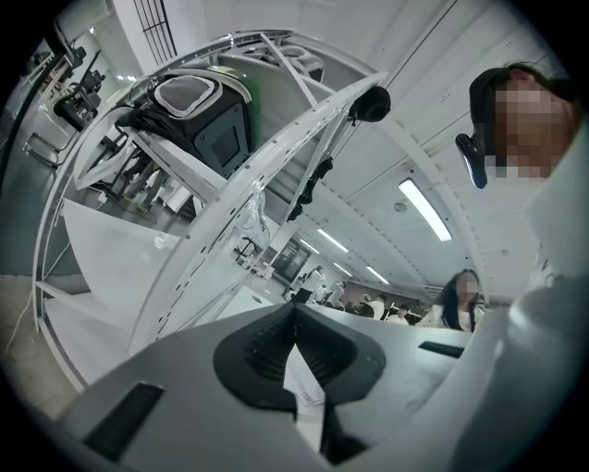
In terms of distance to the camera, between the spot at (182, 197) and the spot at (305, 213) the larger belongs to the spot at (305, 213).
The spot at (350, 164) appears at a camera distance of 7.2ft.
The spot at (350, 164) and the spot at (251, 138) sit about 7.6ft from each other.
